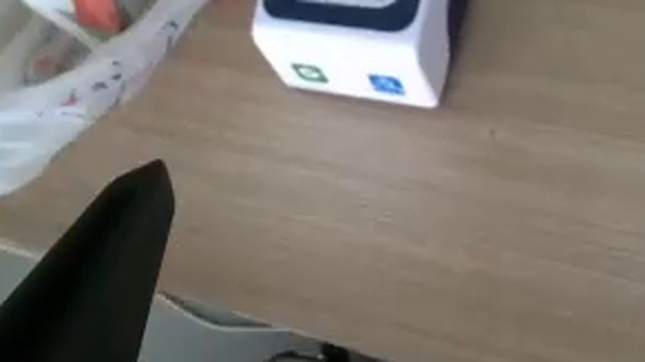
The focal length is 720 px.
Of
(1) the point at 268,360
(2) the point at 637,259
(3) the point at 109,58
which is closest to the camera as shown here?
(2) the point at 637,259

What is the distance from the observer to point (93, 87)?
0.425 meters

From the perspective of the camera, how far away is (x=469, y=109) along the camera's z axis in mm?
385

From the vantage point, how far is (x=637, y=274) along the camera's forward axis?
32.7 centimetres

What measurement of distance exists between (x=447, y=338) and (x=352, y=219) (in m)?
0.083

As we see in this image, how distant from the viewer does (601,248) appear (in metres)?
0.337

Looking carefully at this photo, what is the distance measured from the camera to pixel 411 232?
37.6cm

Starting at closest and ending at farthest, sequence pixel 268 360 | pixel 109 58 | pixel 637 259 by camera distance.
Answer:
pixel 637 259 → pixel 109 58 → pixel 268 360

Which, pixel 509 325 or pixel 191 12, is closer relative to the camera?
pixel 509 325

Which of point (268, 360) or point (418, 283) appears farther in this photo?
point (268, 360)

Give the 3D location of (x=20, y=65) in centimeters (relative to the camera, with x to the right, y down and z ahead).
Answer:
(-19.5, -7.5, 49.9)

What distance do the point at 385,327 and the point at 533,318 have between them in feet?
0.246

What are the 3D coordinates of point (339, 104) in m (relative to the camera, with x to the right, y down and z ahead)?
(0.011, -0.043, 0.417)

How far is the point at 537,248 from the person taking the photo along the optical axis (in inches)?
13.72

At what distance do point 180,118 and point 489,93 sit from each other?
0.622 feet

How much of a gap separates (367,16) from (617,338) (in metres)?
0.194

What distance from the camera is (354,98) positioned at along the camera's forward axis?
0.414 meters

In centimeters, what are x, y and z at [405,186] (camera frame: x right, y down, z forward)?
(4.5, 0.3, 38.5)

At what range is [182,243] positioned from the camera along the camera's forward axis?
1.400ft

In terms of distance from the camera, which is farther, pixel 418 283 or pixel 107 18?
pixel 107 18

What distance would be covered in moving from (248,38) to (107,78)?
0.087 metres

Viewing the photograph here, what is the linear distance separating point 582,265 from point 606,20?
13.2cm

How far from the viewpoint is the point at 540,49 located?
1.251ft
